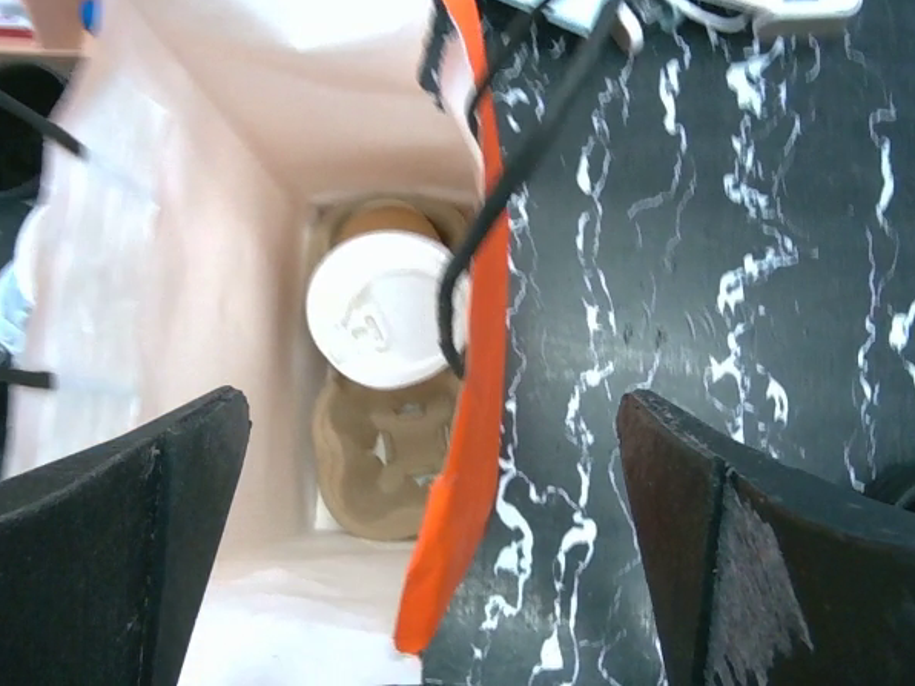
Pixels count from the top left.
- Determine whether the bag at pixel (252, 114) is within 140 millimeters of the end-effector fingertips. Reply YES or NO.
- NO
